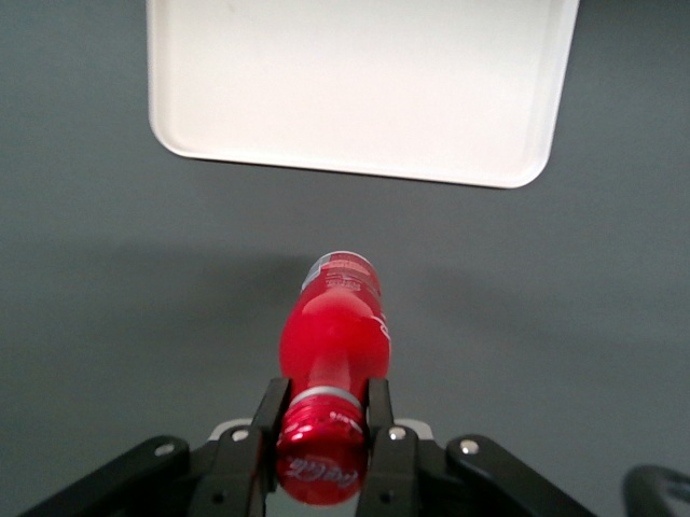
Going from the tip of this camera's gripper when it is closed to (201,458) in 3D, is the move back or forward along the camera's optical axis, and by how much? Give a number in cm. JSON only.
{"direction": "back", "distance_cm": 5.4}

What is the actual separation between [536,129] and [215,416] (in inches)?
17.85

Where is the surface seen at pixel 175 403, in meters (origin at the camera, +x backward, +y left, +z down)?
(-0.461, 0.195, 0.162)

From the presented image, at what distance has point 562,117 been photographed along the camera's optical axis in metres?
0.396

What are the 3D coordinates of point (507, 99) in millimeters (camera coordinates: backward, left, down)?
(-393, -149, -152)

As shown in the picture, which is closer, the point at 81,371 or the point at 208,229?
the point at 208,229

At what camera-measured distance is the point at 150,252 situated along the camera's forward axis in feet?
1.386

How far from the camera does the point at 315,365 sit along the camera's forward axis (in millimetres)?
151

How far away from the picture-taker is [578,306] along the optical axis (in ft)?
1.442

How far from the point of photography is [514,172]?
16.05 inches

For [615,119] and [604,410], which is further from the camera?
[604,410]

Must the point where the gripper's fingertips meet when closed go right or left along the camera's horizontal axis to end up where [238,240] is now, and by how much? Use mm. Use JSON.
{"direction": "left", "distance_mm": 103}

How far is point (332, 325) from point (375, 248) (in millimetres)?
261

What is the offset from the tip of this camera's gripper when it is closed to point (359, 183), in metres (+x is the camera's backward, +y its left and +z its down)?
(-0.254, -0.019, -0.127)

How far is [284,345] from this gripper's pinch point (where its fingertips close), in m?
0.032

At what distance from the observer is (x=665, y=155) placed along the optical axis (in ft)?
1.330

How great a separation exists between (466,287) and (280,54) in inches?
11.47

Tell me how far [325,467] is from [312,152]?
33.1 cm

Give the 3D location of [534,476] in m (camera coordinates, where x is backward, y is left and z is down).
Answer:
(-0.089, -0.040, 0.047)

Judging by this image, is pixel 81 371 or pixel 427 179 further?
pixel 81 371

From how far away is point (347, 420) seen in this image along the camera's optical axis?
11.9 cm

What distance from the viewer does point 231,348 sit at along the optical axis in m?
0.447

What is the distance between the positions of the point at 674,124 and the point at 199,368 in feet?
1.779

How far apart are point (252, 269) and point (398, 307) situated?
0.156m

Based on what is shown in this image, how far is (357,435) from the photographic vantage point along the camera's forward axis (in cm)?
11.6
